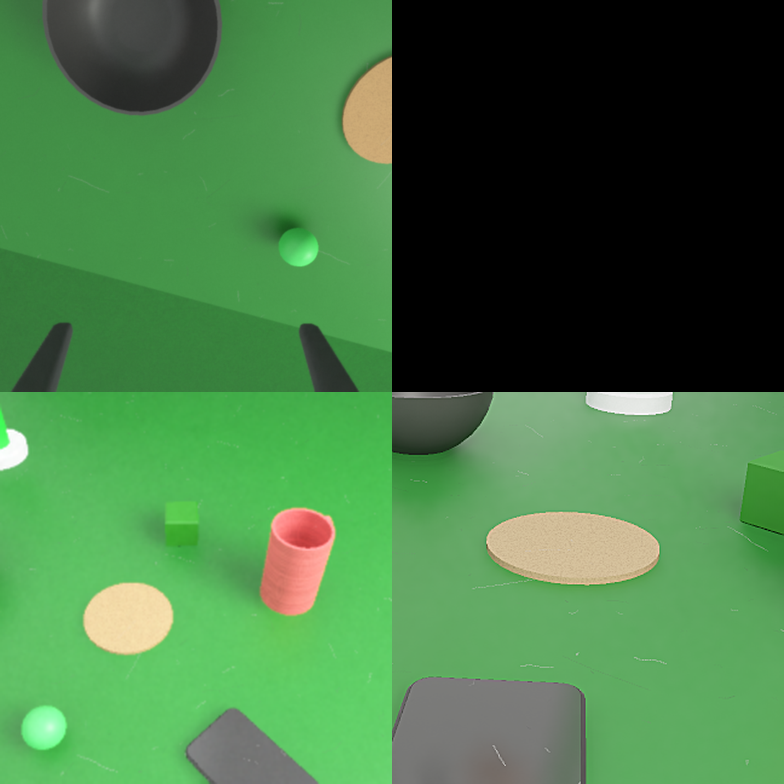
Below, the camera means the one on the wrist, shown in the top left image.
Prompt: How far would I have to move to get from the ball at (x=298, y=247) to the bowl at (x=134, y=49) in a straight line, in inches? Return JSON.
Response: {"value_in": 9.5}

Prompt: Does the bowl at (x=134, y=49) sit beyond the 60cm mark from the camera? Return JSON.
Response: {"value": false}

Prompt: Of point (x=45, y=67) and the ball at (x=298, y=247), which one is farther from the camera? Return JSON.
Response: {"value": "ball at (x=298, y=247)"}

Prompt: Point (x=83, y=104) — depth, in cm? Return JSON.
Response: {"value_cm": 35.5}

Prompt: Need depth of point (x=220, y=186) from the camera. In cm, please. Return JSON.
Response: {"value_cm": 39.8}

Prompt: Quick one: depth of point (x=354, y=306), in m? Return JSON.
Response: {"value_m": 0.485}

